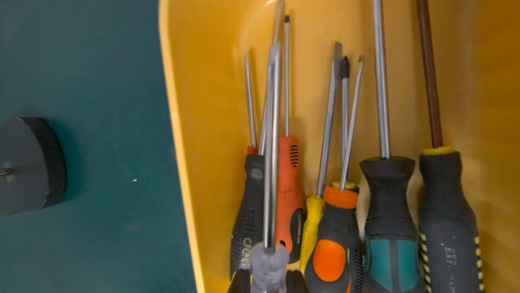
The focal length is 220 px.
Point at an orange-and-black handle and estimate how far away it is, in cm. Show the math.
Pixel: (328, 271)
Edges: (308, 260), (349, 264)
Size in the image = √((349 - 308)² + (264 - 260)²) = 41 px
Physical size ≈ 2.4 cm
Depth = focal length · physical size / size in the image = 220 · 2.4 / 41 = 12.9 cm
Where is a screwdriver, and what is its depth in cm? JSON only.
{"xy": [392, 281], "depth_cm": 12.1}
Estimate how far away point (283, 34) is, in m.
0.155
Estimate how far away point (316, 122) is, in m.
0.156
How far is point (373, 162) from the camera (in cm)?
12.4
